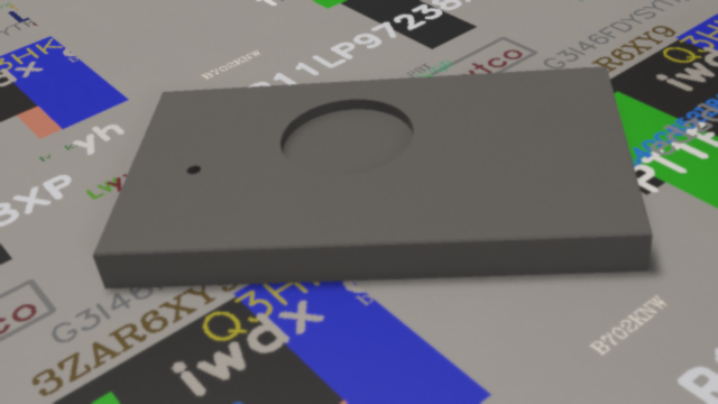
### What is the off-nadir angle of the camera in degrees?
52

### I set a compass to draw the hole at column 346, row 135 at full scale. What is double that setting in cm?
3.8

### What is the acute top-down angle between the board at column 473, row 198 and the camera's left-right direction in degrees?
4

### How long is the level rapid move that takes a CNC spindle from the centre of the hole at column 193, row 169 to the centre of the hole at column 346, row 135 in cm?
4.4

